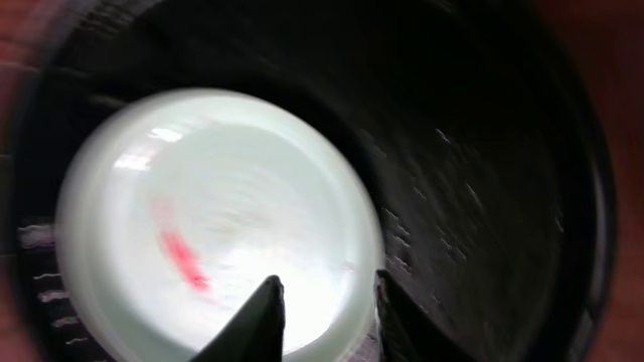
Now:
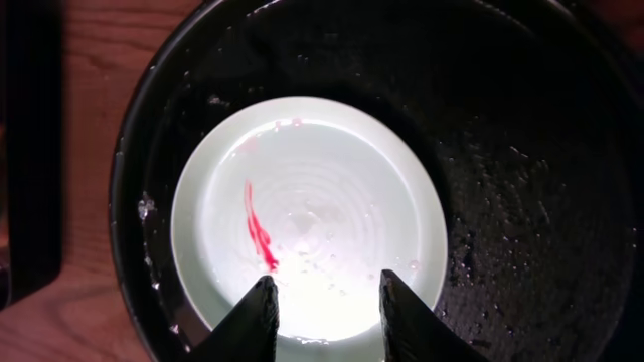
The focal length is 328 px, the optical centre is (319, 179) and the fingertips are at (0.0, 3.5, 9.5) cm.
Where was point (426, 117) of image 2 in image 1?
[351, 109]
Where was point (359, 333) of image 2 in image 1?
[311, 342]
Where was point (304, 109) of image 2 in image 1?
[216, 107]
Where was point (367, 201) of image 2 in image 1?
[296, 203]
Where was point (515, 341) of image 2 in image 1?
[454, 330]
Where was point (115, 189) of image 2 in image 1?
out of view
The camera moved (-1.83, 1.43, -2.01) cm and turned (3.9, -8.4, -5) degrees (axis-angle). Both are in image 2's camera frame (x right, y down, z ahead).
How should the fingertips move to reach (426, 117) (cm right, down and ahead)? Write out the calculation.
Same point in image 1: (351, 109)
Lens distortion: small
Without the rotation = (351, 109) rotated by (-3.9, 8.4, 5) degrees = (405, 136)
Shift in x = 405 − 426 = -21 px
Pixels from centre = 405 − 319 = 86 px
Depth = (focal length × move right − pixels from centre × move ahead) / shift = (328 × (-1.83) − 86 × (-2.01)) / (-21) = (-600.24 − (-172.86)) / (-21) = -427.38 / (-21) = 20.4 cm
Right of the camera = (x − centre x) × depth / focal length = (426 − 319) × 20.4 / 328 = 6.7 cm
Down from the camera = (y − centre y) × depth / focal length = (117 − 179) × 20.4 / 328 = -3.9 cm
From the fingertips = (right, down, depth) − fingertips = (6.7, -3.9, 20.4) − (0.0, 3.5, 9.5) = (6.7, -7.4, 10.9) cm
Between the fingers? no
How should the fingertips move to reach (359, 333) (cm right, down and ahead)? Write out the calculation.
Same point in image 1: (311, 342)
Lens distortion: small
Without the rotation = (311, 342) rotated by (-3.9, 8.4, 5) degrees = (344, 372)
Shift in y = 372 − 333 = 39 px
Pixels from centre = 372 − 179 = 193 px
Depth = (focal length × move down − pixels from centre × move ahead) / shift = (328 × 1.43 − 193 × (-2.01)) / 39 = (469.04 − (-387.93)) / 39 = 856.97 / 39 = 22.0 cm
Right of the camera = (x − centre x) × depth / focal length = (359 − 319) × 22.0 / 328 = 2.7 cm
Down from the camera = (y − centre y) × depth / focal length = (333 − 179) × 22.0 / 328 = 10.3 cm
From the fingertips = (right, down, depth) − fingertips = (2.7, 10.3, 22.0) − (0.0, 3.5, 9.5) = (2.7, 6.8, 12.5) cm
Between the fingers? no
